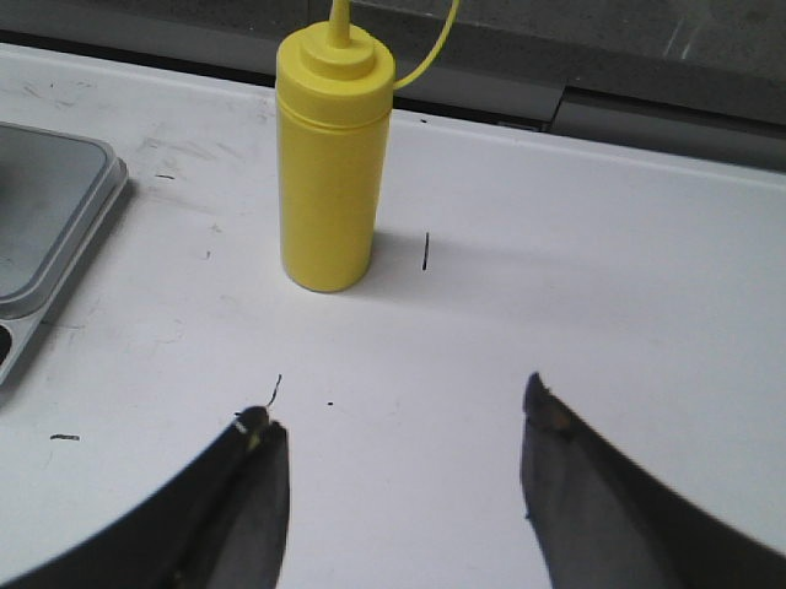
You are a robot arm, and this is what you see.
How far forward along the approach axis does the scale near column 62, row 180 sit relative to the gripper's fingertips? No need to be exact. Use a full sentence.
For the fingertips to be even with the scale near column 62, row 180, the arm must advance 30 centimeters.
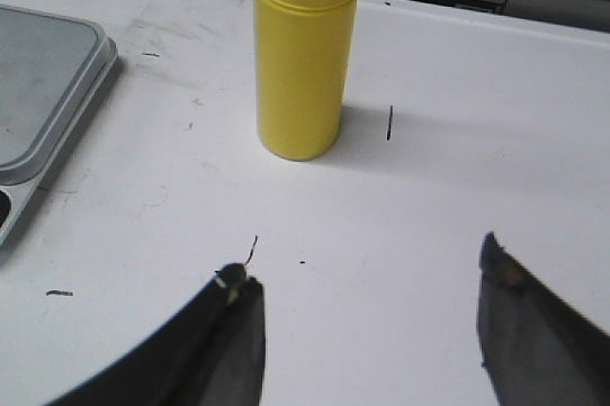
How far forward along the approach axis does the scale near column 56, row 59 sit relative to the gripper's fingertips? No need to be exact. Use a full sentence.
For the fingertips to be even with the scale near column 56, row 59, the arm must advance 30 centimeters.
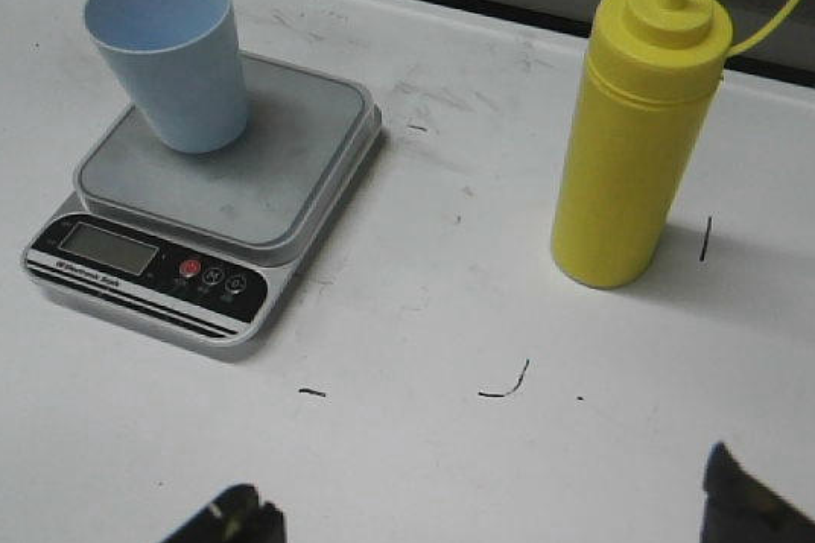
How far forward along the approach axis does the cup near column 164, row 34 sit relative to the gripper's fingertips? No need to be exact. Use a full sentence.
For the fingertips to be even with the cup near column 164, row 34, the arm must advance 36 centimeters.
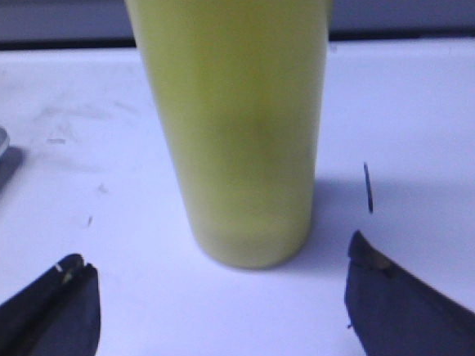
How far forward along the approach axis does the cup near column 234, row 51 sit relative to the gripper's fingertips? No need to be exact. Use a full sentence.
For the fingertips to be even with the cup near column 234, row 51, the arm must advance 2 centimeters.
